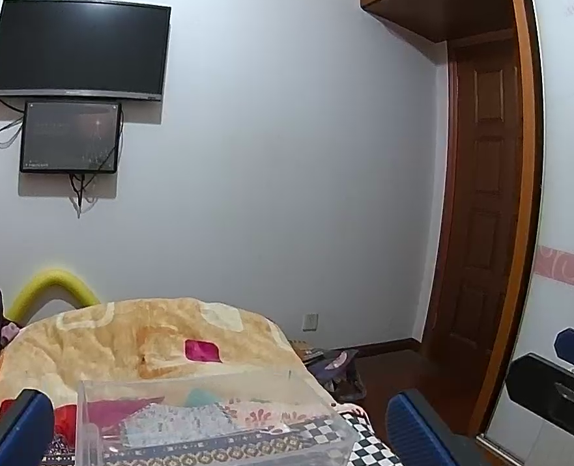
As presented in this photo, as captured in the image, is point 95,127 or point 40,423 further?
point 95,127

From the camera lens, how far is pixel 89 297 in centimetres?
152.4

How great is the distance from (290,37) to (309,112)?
1.331ft

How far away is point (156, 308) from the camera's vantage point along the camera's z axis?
946 millimetres

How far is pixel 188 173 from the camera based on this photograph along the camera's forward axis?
5.600 ft

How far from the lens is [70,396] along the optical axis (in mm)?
654

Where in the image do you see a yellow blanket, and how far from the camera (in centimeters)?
(148,340), 85.9 centimeters

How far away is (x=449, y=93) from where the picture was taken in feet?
7.69

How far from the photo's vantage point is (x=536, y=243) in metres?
1.27

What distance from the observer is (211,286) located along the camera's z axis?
1.83 meters

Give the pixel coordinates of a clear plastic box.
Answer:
(214, 444)

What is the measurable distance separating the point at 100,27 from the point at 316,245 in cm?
147.1

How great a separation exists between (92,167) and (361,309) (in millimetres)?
1653

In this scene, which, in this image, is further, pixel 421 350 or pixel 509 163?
pixel 421 350

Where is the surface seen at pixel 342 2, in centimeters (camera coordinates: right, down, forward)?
(35.9, -130.9, 199.6)

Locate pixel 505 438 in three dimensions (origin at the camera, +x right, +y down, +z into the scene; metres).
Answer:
(0.908, 0.764, 1.269)

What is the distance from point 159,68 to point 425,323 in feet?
7.10

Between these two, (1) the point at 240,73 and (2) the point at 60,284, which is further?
(1) the point at 240,73

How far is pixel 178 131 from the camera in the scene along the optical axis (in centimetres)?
165.9
